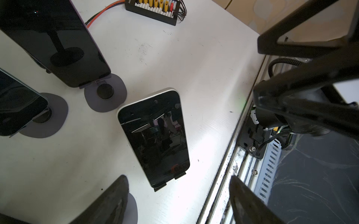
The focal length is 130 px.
(1) How far to go forward till I'm level with the phone at 154,139? (Unit: inches) Leave out the unit.
Solution: 2.5
(2) is the phone at 154,139 on the gripper's right side
Answer yes or no.
Solution: No.
